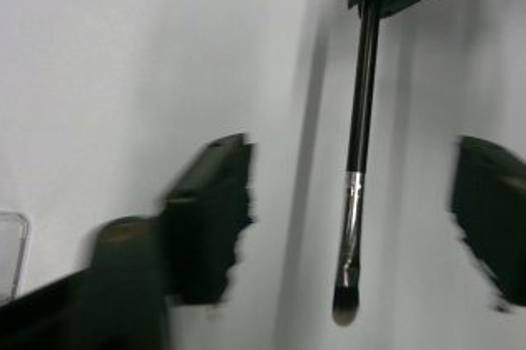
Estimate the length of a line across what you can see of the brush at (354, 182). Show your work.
Actual span ~ 12.0 cm
Edge pixels: (344, 326), (368, 0)
Span in the image = sqrt((368 - 344)**2 + (326 - 0)**2) = 327 px
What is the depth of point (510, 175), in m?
0.08
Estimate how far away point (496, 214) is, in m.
0.08
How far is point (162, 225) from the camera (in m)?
0.07
